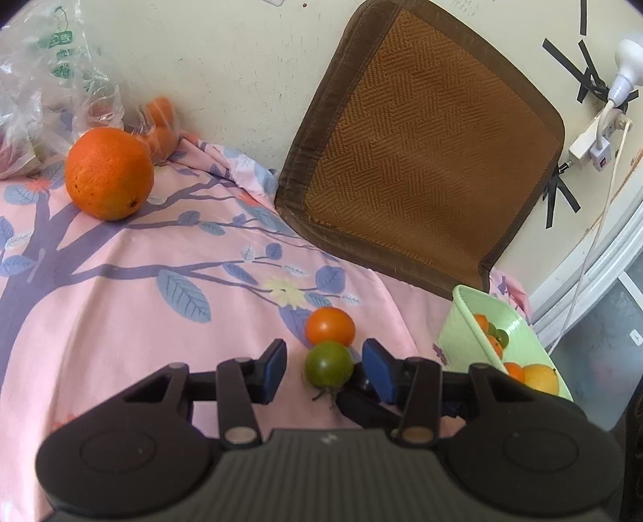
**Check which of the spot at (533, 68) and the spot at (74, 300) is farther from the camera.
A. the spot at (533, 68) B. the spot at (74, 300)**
A

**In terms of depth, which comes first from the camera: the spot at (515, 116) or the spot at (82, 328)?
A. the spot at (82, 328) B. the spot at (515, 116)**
A

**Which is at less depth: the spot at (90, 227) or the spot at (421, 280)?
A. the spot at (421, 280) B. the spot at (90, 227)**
B

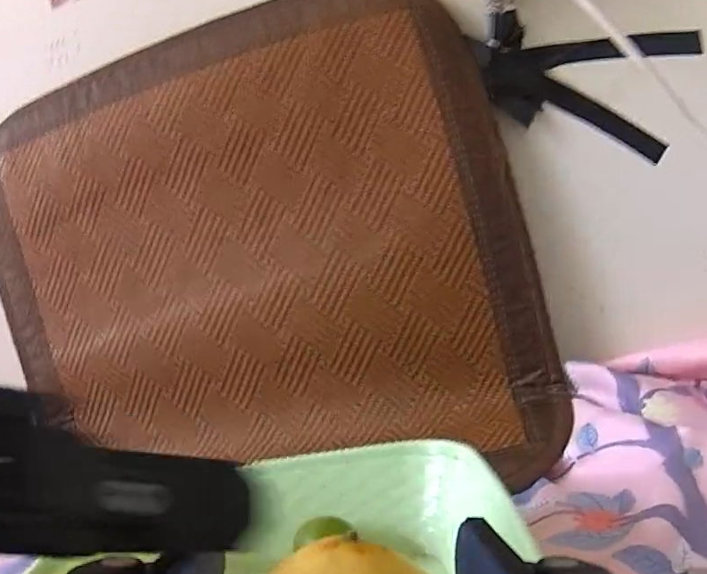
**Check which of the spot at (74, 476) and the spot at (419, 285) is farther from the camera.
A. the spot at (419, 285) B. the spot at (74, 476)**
A

